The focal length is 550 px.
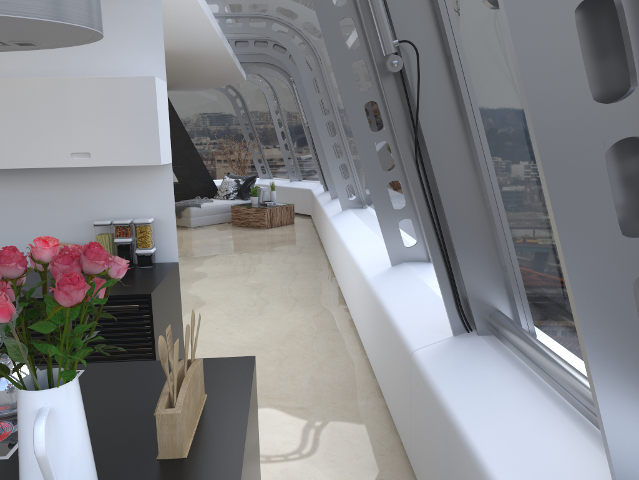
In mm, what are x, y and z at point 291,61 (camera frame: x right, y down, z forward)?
(-446, -2795, 8683)

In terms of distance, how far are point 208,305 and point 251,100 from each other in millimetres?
8941

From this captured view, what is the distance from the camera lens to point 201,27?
6.06 m

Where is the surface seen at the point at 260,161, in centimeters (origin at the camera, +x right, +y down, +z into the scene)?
(-153, -203, 1433)

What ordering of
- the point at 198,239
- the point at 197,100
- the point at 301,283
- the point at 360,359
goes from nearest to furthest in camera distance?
1. the point at 360,359
2. the point at 301,283
3. the point at 198,239
4. the point at 197,100

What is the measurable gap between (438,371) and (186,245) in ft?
24.1

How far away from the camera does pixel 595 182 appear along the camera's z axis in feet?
3.84

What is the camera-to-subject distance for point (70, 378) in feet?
3.61

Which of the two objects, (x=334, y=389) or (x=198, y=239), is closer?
(x=334, y=389)

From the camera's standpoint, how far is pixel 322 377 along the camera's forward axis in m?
3.91

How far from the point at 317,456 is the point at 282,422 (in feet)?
1.41

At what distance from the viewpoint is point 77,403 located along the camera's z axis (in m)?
1.20

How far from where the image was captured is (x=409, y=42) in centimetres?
226

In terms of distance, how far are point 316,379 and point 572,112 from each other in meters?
3.05

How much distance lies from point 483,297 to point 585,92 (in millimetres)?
1528

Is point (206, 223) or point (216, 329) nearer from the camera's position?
point (216, 329)

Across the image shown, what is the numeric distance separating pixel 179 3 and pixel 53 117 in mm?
2317

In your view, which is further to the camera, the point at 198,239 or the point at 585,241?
the point at 198,239

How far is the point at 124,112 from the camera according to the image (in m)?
3.25

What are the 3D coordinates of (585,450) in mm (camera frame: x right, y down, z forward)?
(782, 619, 1630)

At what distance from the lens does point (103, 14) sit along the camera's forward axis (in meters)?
3.46

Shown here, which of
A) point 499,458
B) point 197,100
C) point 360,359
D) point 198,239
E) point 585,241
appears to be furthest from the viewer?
point 197,100

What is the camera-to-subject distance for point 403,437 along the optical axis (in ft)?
9.51
